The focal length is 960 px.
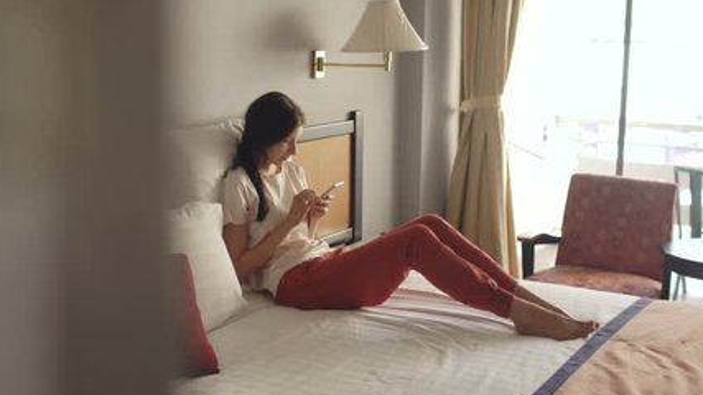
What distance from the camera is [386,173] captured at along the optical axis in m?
4.76

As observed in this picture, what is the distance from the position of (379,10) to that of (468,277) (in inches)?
53.5

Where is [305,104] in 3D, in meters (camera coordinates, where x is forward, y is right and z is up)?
(3.96, -0.19, 0.38)

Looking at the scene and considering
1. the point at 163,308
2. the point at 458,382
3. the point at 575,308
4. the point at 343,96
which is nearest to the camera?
the point at 163,308

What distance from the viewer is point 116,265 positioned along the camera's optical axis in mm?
391

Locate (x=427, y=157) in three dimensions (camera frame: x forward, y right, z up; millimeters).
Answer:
(4937, 389, 207)

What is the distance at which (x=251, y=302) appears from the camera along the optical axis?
3.32 meters

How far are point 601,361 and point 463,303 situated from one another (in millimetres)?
603

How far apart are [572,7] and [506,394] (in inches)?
128

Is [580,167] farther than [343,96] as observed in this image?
Yes

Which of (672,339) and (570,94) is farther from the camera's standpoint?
(570,94)

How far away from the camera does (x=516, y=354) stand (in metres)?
2.82

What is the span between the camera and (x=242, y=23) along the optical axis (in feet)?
11.5

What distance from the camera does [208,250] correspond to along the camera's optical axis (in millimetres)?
2971

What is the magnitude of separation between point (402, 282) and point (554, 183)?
2365 millimetres

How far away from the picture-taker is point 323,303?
3.21 meters

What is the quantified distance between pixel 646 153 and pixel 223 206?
2.91 metres

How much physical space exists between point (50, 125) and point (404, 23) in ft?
12.2

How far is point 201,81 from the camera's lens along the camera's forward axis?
3.26 metres

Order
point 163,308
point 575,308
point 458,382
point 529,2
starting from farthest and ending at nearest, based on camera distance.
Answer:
point 529,2 → point 575,308 → point 458,382 → point 163,308

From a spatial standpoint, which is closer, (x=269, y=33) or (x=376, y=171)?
(x=269, y=33)

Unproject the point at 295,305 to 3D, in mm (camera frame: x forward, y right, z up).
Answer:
(3245, -188, -363)

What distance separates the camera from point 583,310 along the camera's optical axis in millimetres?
3261
